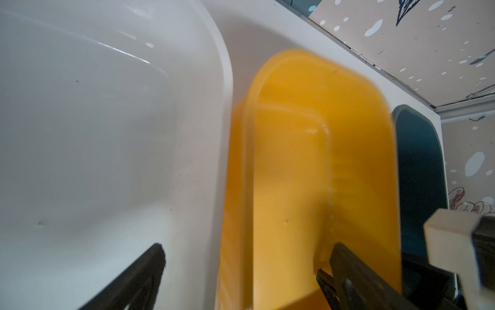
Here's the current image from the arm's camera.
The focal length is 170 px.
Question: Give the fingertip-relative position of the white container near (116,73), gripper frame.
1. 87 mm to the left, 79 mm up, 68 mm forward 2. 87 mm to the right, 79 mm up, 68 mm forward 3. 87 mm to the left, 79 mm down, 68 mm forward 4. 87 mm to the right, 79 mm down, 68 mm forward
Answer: 1. 87 mm to the left, 79 mm up, 68 mm forward

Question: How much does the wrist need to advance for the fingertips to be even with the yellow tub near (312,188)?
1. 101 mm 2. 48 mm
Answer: 1. 101 mm

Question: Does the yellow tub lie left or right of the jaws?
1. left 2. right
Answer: 2. right

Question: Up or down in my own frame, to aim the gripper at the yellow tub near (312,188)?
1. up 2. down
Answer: 2. down

